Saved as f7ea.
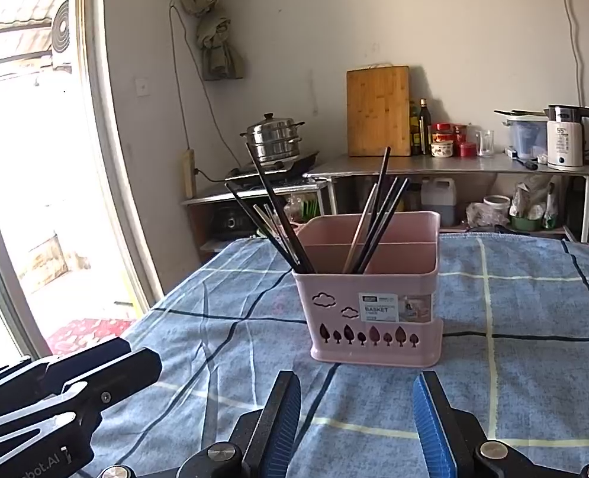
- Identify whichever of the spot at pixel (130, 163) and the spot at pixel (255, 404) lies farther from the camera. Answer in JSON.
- {"result": "spot at pixel (130, 163)"}
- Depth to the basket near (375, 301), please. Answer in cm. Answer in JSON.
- {"result_cm": 34.4}
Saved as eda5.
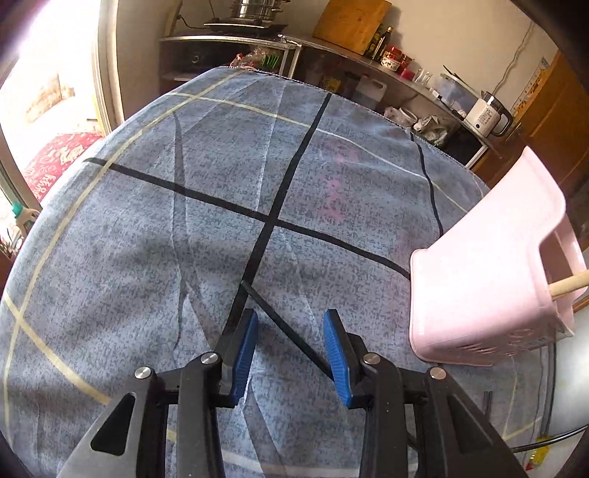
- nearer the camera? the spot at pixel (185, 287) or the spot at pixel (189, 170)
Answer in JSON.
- {"result": "spot at pixel (185, 287)"}
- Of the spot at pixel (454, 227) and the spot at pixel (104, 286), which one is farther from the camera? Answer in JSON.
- {"result": "spot at pixel (454, 227)"}
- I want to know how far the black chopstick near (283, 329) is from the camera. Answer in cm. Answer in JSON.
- {"result_cm": 12.4}
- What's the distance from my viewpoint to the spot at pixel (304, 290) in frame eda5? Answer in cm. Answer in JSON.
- {"result_cm": 13.7}
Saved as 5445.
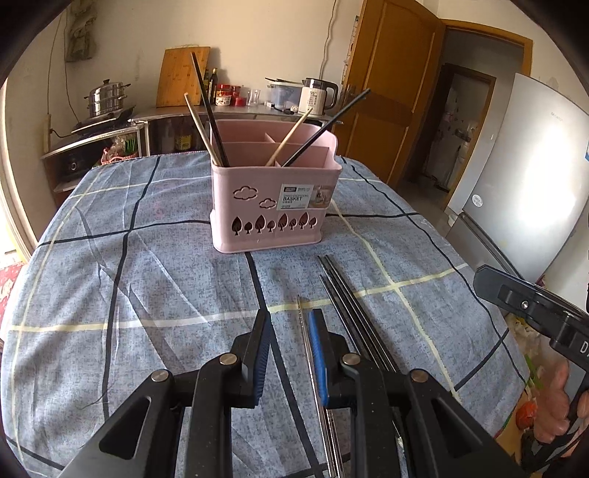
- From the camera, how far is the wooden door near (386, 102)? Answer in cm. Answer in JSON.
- {"result_cm": 121.0}
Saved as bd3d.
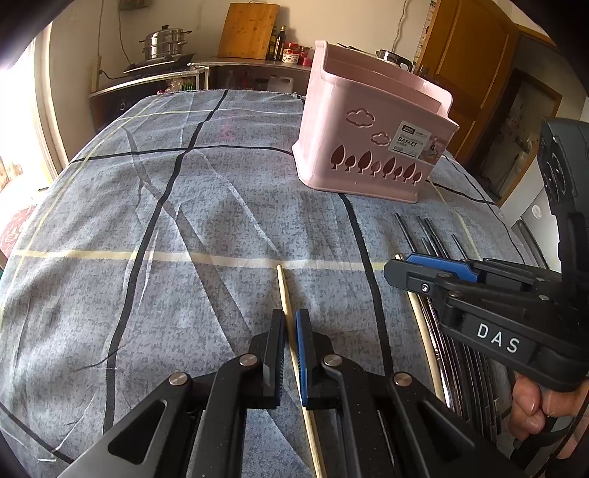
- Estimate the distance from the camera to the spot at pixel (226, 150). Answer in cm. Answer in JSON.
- {"result_cm": 22.1}
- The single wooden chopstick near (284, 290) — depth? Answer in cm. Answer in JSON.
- {"result_cm": 13.7}
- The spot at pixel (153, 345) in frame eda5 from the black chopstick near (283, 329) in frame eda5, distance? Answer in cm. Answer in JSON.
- {"result_cm": 7.5}
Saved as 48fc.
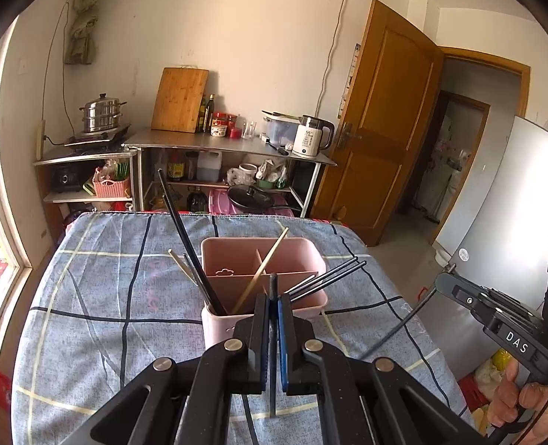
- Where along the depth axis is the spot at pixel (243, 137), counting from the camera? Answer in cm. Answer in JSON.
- {"result_cm": 142.4}
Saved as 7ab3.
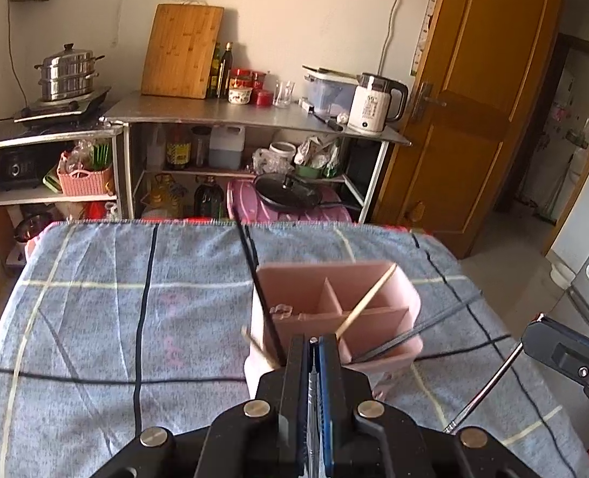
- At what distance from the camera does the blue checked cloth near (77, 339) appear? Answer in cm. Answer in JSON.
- {"result_cm": 32.5}
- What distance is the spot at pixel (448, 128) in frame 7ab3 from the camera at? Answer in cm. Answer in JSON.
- {"result_cm": 139.7}
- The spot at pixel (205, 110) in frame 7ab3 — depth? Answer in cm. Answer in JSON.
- {"result_cm": 119.0}
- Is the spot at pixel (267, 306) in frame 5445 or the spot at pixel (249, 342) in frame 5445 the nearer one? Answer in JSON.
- {"result": "spot at pixel (249, 342) in frame 5445"}
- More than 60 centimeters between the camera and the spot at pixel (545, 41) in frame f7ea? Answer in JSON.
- {"result": true}
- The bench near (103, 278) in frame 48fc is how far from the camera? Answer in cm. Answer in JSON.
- {"result_cm": 31.9}
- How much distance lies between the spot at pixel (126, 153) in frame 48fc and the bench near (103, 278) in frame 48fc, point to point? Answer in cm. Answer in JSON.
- {"result_cm": 87.0}
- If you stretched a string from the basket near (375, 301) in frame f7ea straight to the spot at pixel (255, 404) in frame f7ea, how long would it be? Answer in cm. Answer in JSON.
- {"result_cm": 16.2}
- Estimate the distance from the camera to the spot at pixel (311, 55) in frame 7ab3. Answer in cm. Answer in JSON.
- {"result_cm": 142.6}
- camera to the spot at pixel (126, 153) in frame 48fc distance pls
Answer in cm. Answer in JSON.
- {"result_cm": 92.9}
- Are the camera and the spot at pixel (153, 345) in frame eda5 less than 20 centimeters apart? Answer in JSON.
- {"result": true}
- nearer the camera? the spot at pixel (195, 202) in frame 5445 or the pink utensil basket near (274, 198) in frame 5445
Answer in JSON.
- {"result": "pink utensil basket near (274, 198) in frame 5445"}
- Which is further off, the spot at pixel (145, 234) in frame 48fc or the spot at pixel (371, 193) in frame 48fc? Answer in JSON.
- {"result": "spot at pixel (371, 193) in frame 48fc"}
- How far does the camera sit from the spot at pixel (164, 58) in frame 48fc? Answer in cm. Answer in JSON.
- {"result_cm": 108.2}
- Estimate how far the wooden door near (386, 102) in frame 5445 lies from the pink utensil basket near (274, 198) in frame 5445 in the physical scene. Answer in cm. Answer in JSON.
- {"result_cm": 156.8}
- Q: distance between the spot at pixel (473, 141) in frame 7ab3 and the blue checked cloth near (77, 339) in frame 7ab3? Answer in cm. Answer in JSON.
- {"result_cm": 174.7}
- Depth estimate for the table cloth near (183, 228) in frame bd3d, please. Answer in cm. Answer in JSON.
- {"result_cm": 15.1}
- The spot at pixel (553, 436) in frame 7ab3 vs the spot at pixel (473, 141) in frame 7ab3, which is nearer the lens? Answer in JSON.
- {"result": "spot at pixel (553, 436) in frame 7ab3"}
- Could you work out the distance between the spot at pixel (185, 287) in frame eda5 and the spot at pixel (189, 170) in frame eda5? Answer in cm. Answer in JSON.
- {"result_cm": 9.8}
